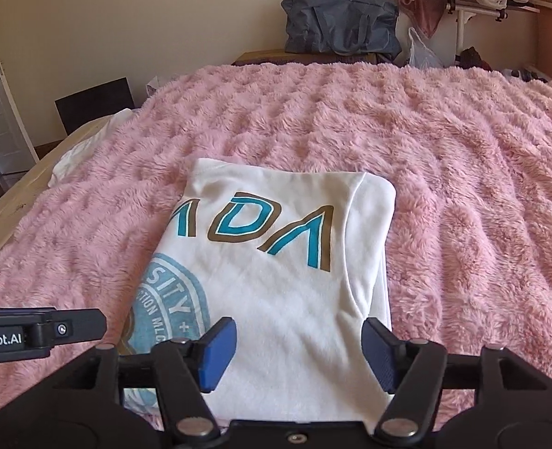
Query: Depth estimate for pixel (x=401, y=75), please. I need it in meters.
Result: 0.792
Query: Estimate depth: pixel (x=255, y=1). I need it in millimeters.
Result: 1545
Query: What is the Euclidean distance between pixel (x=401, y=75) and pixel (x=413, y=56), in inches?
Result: 29.8
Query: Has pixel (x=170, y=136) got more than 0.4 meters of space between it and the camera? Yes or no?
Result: Yes
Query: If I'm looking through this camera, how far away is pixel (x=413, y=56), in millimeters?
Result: 1366
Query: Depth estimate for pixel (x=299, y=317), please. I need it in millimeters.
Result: 290
